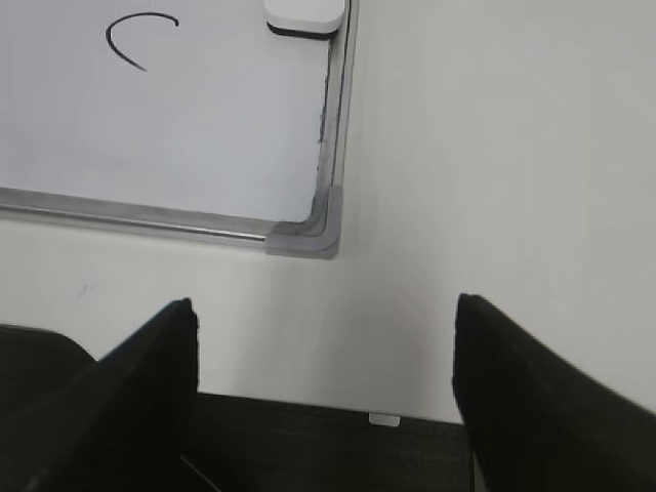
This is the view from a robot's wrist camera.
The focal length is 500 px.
Query: need distance the spot at pixel column 335, row 198 to the spot at pixel column 88, row 321
Give it in millimeters. A rough figure will do. Leave out the unit.
Result: 171
Query: need distance the spot at pixel column 87, row 29 to the spot at pixel column 36, row 275
Give it in millimeters. A rough figure will do. Leave out the unit.
Result: 187
Query: need distance the spot at pixel column 147, row 136 to the spot at pixel column 267, row 16
Give it in millimeters. A rough figure will do. Leave out the unit.
Result: 126
Query: Give me the range from the camera to the spot at pixel column 335, row 198. Give it in millimeters. A rough figure will do. Leave out the unit.
Result: 334
Query: distance from camera to the spot at pixel column 36, row 275 (millimeters)? A rough figure will do. Leave out the unit.
Result: 317
Query: For the spot at pixel column 267, row 16 and the spot at pixel column 88, row 321, which is farther from the camera?
Result: spot at pixel column 267, row 16
Query: Which is more close to camera, the spot at pixel column 147, row 136 or the spot at pixel column 379, row 14?
Result: spot at pixel column 147, row 136
